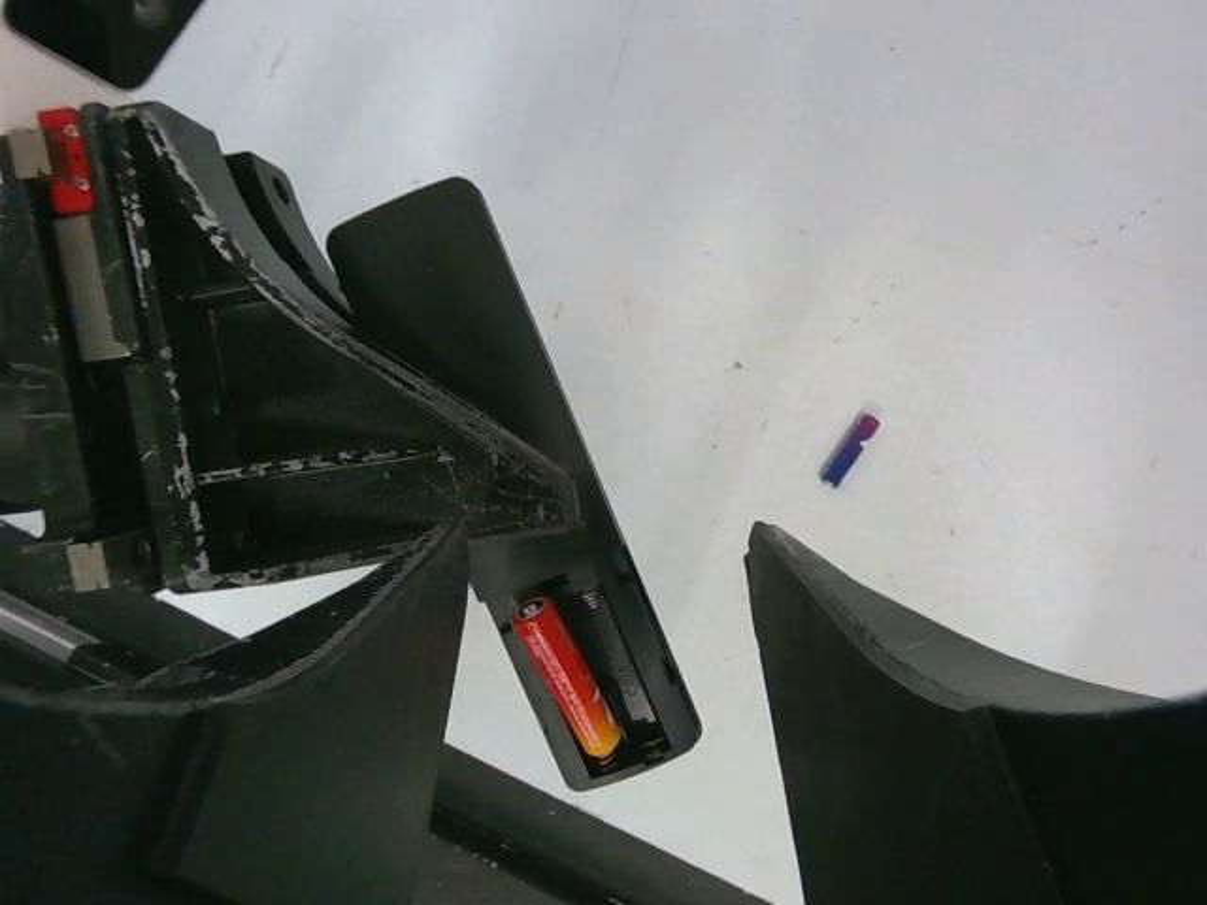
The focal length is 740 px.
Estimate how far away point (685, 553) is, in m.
0.393
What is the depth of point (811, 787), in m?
0.102
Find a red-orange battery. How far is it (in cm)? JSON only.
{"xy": [538, 623], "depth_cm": 17.2}
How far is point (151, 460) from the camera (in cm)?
14.9
